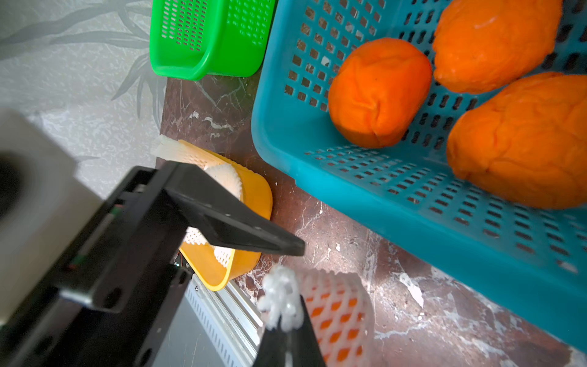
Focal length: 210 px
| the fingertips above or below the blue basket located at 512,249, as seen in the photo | below |
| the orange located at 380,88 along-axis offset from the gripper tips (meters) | 0.085 |
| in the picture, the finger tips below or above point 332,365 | above |
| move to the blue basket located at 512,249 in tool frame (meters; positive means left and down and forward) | [-0.086, -0.032, -0.002] |
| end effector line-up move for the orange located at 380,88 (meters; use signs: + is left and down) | [-0.060, -0.080] |
